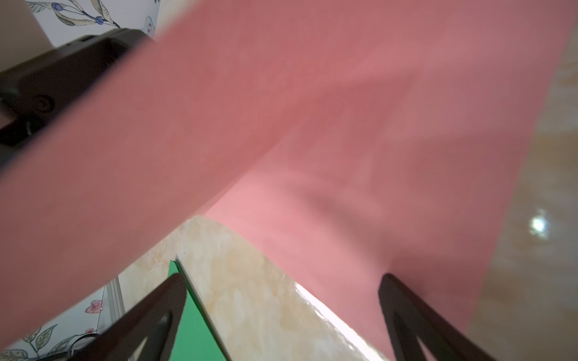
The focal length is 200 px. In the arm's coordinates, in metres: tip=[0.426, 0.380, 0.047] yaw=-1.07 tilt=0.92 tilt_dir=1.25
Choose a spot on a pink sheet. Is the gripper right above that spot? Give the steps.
Pink sheet: at (350, 197)
Where the gripper would land: (319, 273)
Offset right in the picture ≈ 0.021 m
Offset up in the picture ≈ 0.041 m
Picture right, in the arm's axes = (cos(yaw), sin(yaw)) = (cos(-1.07), sin(-1.07)) = (0.480, -0.877)
Picture up, in the arm's axes = (-sin(yaw), cos(yaw)) = (0.877, 0.480)
Move = offset right × picture right + offset up × picture up = 0.021 × (0.480, -0.877) + 0.041 × (0.877, 0.480) = (0.046, 0.001) m
New position = tip + move = (0.426, 0.380) + (0.046, 0.001) = (0.472, 0.381) m
Distance to move = √(0.046² + 0.001²) = 0.046 m
Lined up (within 0.02 m)? 0.046 ≥ 0.02, so no
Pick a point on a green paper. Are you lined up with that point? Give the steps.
Green paper: at (195, 344)
Where the gripper would land: (319, 273)
Offset right in the picture ≈ -0.144 m
Offset up in the picture ≈ -0.090 m
Picture right, in the arm's axes = (cos(yaw), sin(yaw)) = (cos(-1.07), sin(-1.07)) = (0.480, -0.877)
Picture up, in the arm's axes = (-sin(yaw), cos(yaw)) = (0.877, 0.480)
Move = offset right × picture right + offset up × picture up = -0.144 × (0.480, -0.877) + (-0.090) × (0.877, 0.480) = (-0.148, 0.083) m
New position = tip + move = (0.426, 0.380) + (-0.148, 0.083) = (0.278, 0.463) m
Distance to move = √((-0.148)² + 0.083²) = 0.170 m
Lined up (within 0.02 m)? 0.170 ≥ 0.02, so no
